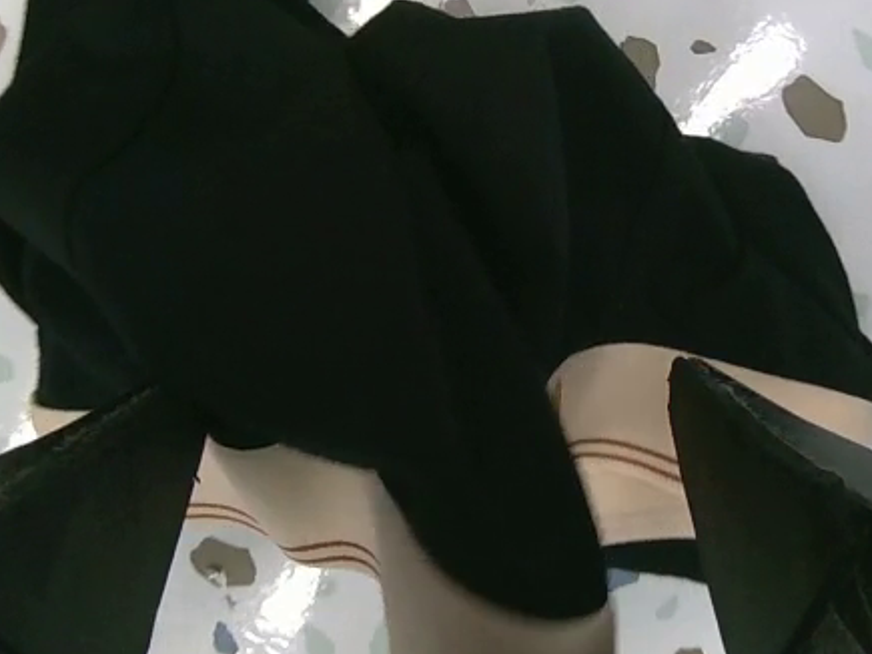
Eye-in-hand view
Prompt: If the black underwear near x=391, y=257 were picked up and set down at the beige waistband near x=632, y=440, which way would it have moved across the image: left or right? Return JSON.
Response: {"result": "right"}

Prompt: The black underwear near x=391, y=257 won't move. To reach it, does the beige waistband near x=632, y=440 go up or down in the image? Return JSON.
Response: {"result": "up"}

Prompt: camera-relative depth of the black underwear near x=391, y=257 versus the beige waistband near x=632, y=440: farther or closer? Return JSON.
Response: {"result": "closer"}

